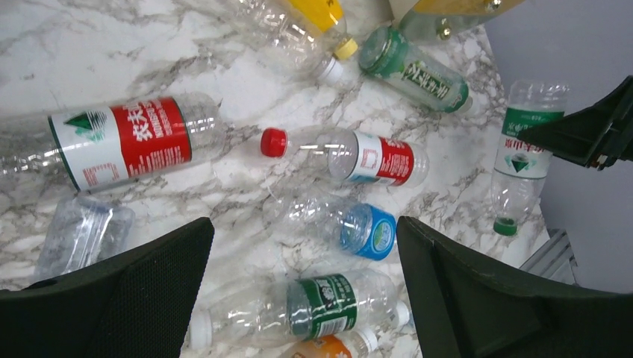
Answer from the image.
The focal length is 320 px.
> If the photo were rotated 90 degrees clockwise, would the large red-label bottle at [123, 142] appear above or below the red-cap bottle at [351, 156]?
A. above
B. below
A
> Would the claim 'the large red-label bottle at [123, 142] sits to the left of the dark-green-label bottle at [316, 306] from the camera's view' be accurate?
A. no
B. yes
B
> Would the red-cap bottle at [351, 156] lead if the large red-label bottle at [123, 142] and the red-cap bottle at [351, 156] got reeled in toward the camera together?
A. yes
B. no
B
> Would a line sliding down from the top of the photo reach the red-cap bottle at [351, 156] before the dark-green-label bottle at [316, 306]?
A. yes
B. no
A
